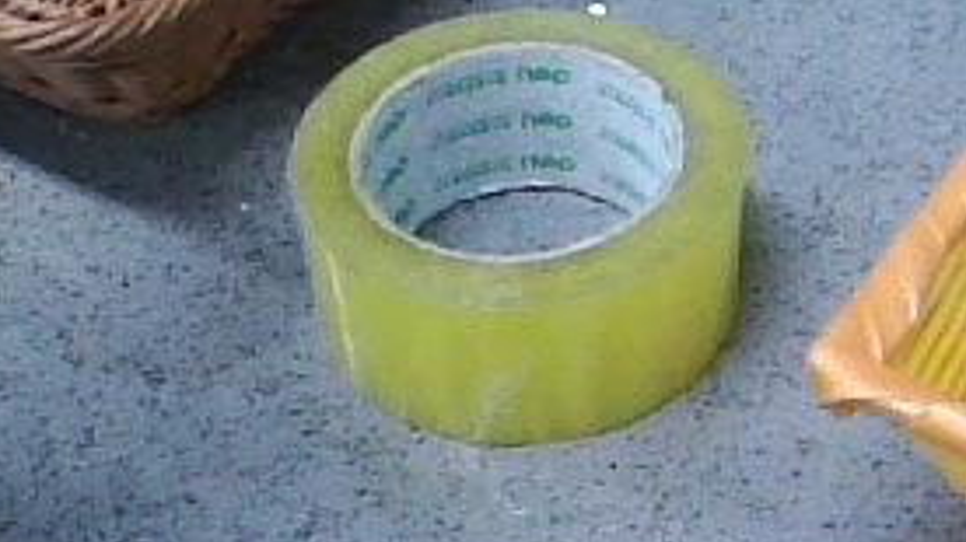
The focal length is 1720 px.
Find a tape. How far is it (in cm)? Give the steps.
Position in the image: (502, 347)
Edge pixels: (302, 227), (740, 227)
Size in pixels = 740 - 302 = 438 px
Real size ≈ 10.3 cm
Distance = focal length · real size / size in pixels = 1720 · 10.3 / 438 = 40.4 cm
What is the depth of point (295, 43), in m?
0.530
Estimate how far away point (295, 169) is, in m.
0.419
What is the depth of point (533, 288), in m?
0.386
